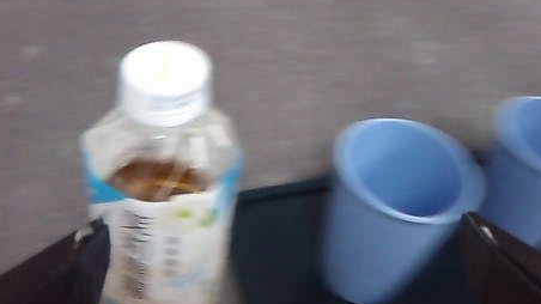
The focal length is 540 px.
### is the oolong bottle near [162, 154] on the gripper's right side
Return a boolean.
false

### Tell me whether the jaws would still fall short of the oolong bottle once pushed 0.1 meters along their axis. Return a boolean.
false

